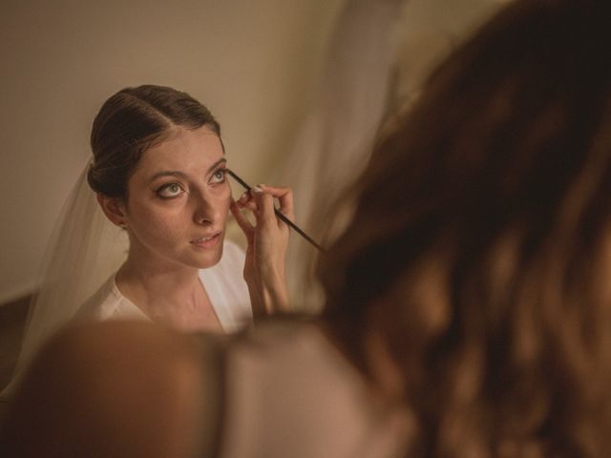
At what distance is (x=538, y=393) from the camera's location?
0.32m

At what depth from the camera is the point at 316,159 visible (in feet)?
4.96

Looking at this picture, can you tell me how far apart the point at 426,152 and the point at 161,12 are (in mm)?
1018

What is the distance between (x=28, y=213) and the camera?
47.3 inches

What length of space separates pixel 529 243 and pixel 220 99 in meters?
1.22

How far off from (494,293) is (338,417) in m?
0.12

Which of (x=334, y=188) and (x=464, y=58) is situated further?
(x=334, y=188)

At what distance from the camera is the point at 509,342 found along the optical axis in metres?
0.31

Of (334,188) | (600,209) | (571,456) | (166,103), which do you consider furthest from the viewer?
(166,103)

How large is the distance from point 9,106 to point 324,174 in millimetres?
740

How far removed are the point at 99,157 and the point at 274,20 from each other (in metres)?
0.79

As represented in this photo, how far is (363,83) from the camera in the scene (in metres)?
1.38

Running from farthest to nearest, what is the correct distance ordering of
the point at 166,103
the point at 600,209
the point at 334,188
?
the point at 166,103
the point at 334,188
the point at 600,209

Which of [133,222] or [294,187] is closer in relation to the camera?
[133,222]

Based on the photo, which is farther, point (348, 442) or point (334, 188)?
point (334, 188)

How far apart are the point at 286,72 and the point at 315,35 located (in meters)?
0.14

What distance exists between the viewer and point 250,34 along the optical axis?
1417 millimetres

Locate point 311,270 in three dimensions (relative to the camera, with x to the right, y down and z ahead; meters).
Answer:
(0.00, 0.03, 0.41)

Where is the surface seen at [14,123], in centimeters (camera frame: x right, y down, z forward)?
(-60, -22, 107)

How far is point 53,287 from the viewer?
3.50ft

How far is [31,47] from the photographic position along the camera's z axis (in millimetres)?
1001

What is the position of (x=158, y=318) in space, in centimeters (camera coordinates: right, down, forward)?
(-28, 17, 100)

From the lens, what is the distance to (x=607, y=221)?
283 mm
